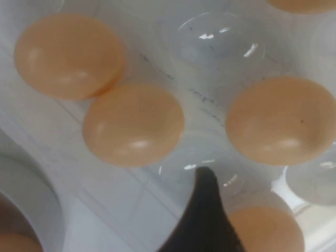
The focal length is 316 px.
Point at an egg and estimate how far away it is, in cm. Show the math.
Pixel: (265, 231)
Edges: (234, 228), (300, 228)
Span in pixels = 300 - 234 = 66 px
True span ≈ 3.8 cm
Depth = focal length · true span / span in pixels = 316 · 3.8 / 66 = 18.2 cm
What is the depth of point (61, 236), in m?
0.218
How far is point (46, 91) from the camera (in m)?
0.159
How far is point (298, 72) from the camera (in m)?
0.173
